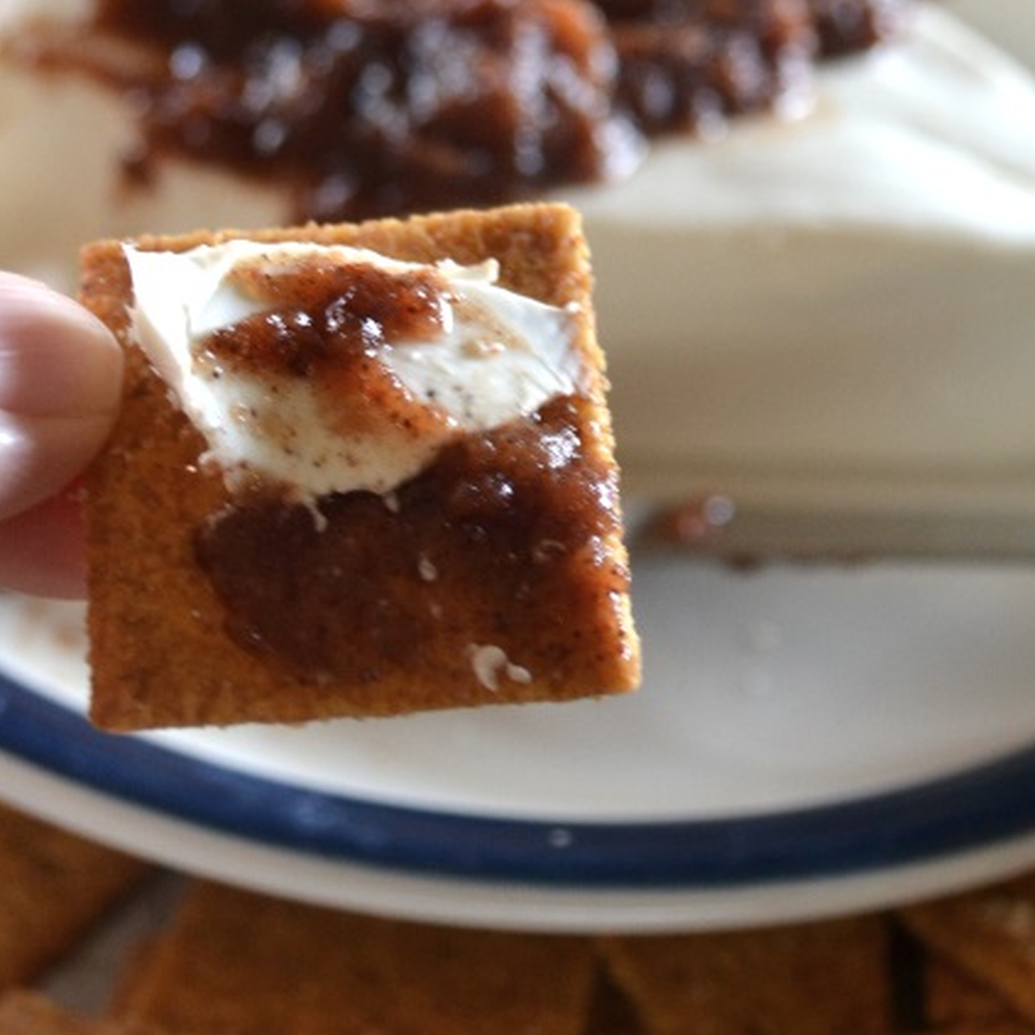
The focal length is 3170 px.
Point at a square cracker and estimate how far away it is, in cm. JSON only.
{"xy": [353, 539], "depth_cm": 20.6}
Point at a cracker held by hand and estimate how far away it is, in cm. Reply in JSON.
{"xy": [353, 475], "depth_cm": 20.5}
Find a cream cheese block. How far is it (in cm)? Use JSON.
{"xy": [715, 243], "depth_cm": 27.2}
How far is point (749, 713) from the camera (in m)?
0.26
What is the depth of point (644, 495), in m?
0.28
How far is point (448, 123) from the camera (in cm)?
26.9
